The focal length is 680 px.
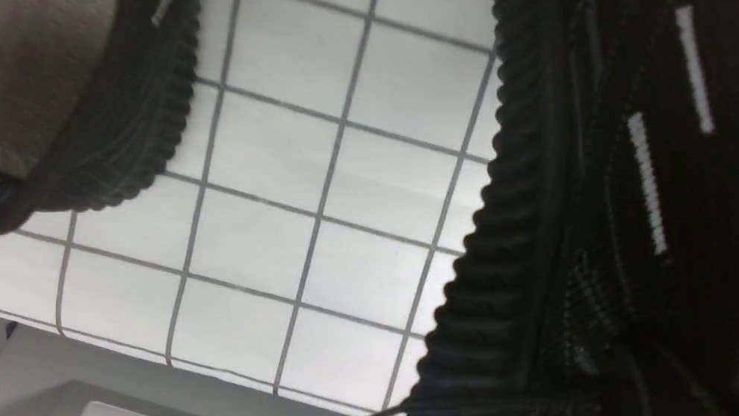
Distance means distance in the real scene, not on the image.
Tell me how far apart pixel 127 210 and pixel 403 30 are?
0.433 feet

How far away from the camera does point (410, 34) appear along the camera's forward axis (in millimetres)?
250

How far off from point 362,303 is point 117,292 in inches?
4.08

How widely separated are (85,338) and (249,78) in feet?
0.449

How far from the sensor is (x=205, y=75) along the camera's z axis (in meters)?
0.260

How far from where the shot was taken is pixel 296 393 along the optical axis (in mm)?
297

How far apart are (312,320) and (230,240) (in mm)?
48

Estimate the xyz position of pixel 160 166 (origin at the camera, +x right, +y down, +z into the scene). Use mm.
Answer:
(-82, -16, 269)

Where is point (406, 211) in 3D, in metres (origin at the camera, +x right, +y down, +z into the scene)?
(0.015, 0.001, 0.268)

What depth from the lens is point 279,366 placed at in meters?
0.294

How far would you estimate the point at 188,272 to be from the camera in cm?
28.4

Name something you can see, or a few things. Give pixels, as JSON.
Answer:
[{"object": "carried shoe", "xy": [644, 210]}, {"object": "mate", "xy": [46, 83]}]

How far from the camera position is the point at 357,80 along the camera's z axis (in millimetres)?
256

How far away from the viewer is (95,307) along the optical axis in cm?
29.3

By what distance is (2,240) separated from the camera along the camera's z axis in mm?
289
